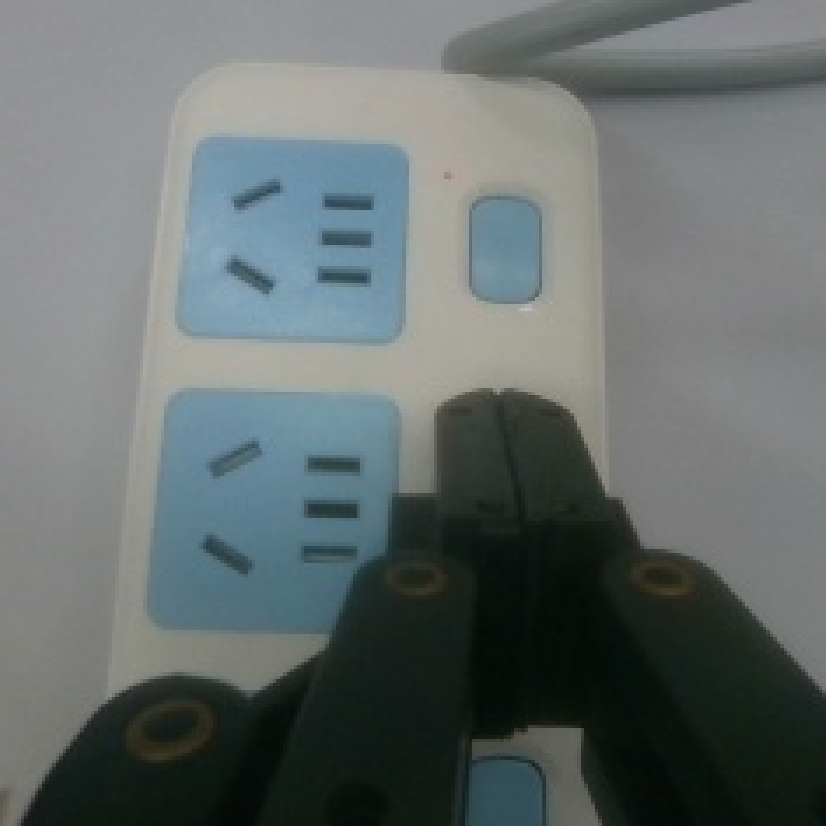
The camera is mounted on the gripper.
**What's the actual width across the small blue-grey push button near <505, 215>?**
0.4 in.

